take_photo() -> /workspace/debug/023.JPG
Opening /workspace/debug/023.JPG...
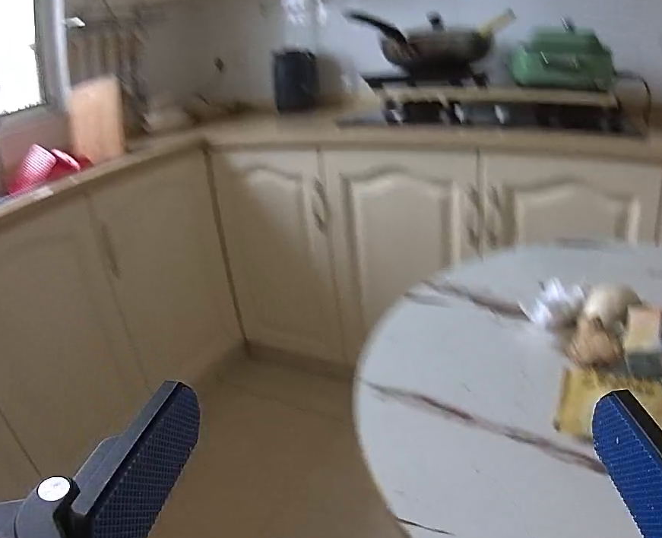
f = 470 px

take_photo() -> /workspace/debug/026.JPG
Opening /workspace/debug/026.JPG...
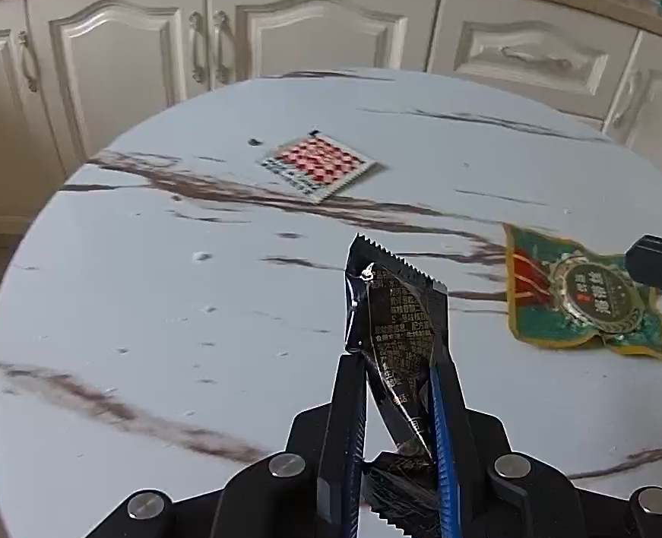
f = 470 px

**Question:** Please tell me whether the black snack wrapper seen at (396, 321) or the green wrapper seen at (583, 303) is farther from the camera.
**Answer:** green wrapper

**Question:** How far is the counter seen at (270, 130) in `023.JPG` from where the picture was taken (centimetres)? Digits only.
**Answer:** 136

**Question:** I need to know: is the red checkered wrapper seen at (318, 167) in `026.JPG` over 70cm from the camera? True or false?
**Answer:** False

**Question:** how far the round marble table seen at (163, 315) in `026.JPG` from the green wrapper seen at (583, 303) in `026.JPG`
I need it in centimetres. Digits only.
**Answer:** 26

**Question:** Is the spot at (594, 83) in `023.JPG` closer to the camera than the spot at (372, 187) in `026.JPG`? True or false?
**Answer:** False

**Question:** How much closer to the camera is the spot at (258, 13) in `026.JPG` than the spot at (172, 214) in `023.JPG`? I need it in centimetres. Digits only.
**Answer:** 55

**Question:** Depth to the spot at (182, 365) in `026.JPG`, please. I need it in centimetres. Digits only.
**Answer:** 24

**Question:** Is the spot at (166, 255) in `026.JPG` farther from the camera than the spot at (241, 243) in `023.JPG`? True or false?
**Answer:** False

